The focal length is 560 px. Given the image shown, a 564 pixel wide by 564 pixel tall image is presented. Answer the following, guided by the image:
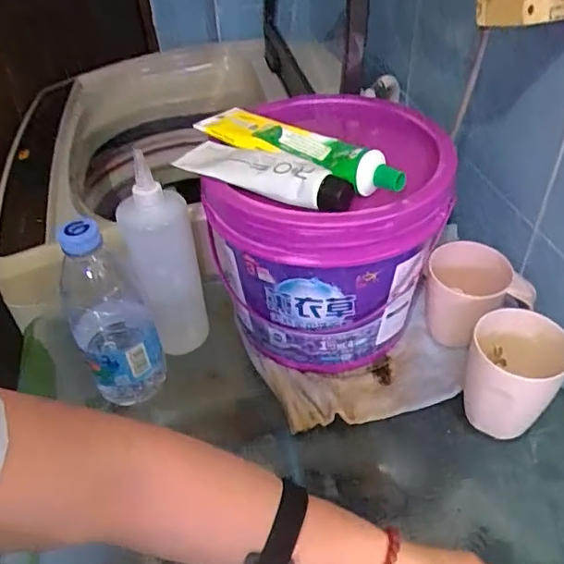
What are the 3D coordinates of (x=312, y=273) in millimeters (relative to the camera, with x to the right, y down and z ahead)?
(26, -7, 462)

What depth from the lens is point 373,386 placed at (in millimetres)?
549

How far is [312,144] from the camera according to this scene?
49.9cm

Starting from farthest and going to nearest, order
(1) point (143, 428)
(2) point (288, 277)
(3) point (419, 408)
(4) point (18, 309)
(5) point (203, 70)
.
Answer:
1. (5) point (203, 70)
2. (4) point (18, 309)
3. (3) point (419, 408)
4. (2) point (288, 277)
5. (1) point (143, 428)

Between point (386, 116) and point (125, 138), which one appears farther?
point (125, 138)

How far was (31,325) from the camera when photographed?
705 millimetres

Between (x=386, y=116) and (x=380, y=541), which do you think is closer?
(x=380, y=541)

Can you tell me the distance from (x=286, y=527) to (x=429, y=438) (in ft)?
0.591

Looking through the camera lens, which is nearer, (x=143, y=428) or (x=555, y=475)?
(x=143, y=428)

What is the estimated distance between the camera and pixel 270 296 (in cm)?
50.4

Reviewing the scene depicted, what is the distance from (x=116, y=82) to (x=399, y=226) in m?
0.969

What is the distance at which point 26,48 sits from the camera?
1.175 meters

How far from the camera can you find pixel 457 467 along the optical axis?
0.509m

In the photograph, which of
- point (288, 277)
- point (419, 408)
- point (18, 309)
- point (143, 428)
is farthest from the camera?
point (18, 309)

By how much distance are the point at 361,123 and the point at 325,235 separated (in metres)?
0.230

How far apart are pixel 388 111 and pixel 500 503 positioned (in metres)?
0.386

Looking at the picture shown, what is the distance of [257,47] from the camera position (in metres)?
1.099

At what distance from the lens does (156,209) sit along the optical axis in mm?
494

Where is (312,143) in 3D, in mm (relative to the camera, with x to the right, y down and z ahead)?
(28, -124, 501)

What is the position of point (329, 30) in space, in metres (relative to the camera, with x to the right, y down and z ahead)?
(0.124, -0.656, 1.453)

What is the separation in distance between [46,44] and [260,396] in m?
0.992

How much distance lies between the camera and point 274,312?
0.517m

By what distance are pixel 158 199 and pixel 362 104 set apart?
237 millimetres
